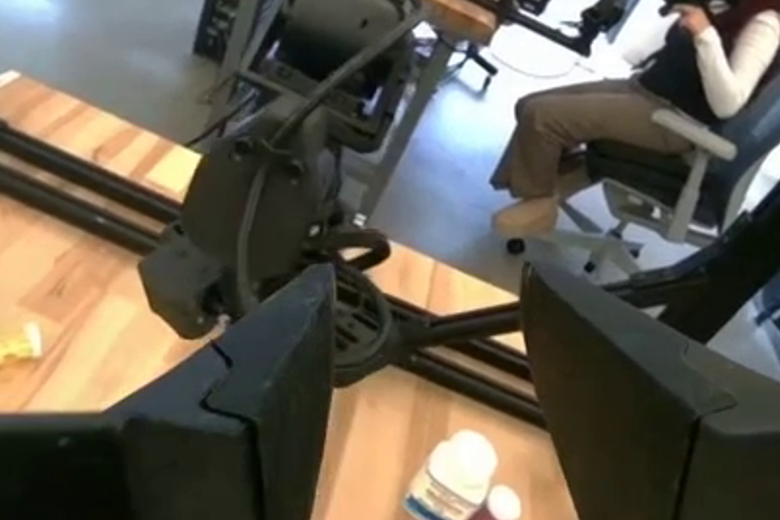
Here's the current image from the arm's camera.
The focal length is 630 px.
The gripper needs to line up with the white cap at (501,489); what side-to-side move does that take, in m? right by 0.091
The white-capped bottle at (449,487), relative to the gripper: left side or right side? right
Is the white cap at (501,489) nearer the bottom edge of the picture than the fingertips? Yes.
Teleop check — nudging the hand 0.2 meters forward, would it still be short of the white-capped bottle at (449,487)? Yes.
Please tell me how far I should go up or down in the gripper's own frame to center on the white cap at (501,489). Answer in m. down by 0.338
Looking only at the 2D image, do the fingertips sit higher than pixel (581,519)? Yes.
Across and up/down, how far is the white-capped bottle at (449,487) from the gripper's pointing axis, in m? right by 0.049, down by 0.330
